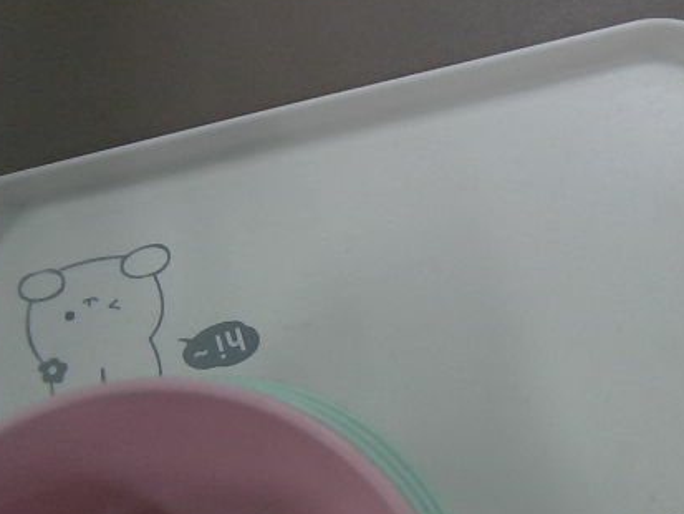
Under 0.7 metres from the camera, the surface at (86, 324)?
(1) No (2) Yes
(2) Yes
what depth is the surface at (176, 349) at
(1) 0.147 metres (2) 0.279 metres
(2) 0.279 metres
Which is at a greater distance from the camera, the surface at (121, 52) or the surface at (616, 234)?
(1) the surface at (121, 52) (2) the surface at (616, 234)
(1) the surface at (121, 52)
Find the depth of the surface at (371, 179).
(1) 0.180 metres (2) 0.283 metres
(2) 0.283 metres
Taking depth into account, what's the distance between the surface at (176, 349) and the surface at (371, 179)?
(1) 0.093 metres (2) 0.188 metres (3) 0.133 metres (4) 0.066 metres
(1) 0.093 metres
does the surface at (512, 408) exceed 0.2 metres in distance from the camera
(1) Yes (2) No
(1) Yes
Depth estimate for the surface at (366, 111), please.
(1) 0.147 metres (2) 1.098 metres (3) 0.287 metres (4) 0.561 metres
(3) 0.287 metres
